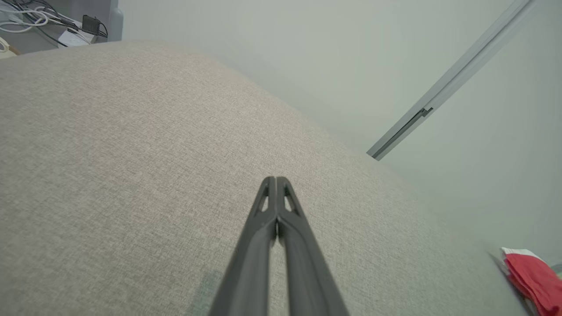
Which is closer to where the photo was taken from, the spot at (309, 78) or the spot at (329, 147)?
the spot at (329, 147)
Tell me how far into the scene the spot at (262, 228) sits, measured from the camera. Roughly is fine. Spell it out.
seven centimetres
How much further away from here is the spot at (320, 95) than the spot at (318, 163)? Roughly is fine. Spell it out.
forty-one centimetres
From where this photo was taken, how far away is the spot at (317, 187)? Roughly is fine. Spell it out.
twenty-seven centimetres
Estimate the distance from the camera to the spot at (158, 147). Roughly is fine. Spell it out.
twenty centimetres
